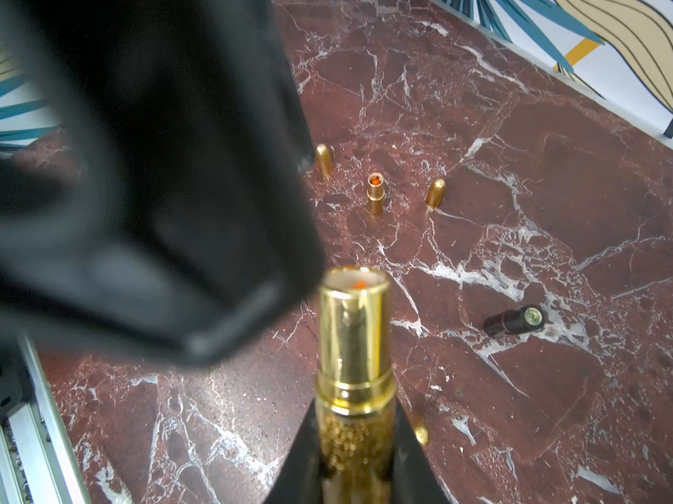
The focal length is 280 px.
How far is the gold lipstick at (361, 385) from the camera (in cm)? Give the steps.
Physical span ≈ 1.8 cm
Opposite edges: (316, 385), (395, 385)
Apparent span = 395 - 316 = 79 px
Distance = focal length × physical span / apparent span = 280 × 1.8 / 79 = 6.4 cm
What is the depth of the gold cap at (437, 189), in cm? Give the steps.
Physical span ≈ 3.6 cm
Opposite edges: (430, 207), (442, 178)
Apparent span = √((442 - 430)² + (207 - 178)²) = 31 px
Distance = focal length × physical span / apparent span = 280 × 3.6 / 31 = 32.5 cm
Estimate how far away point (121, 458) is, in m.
0.279
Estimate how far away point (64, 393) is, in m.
0.304
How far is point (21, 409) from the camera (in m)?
0.301
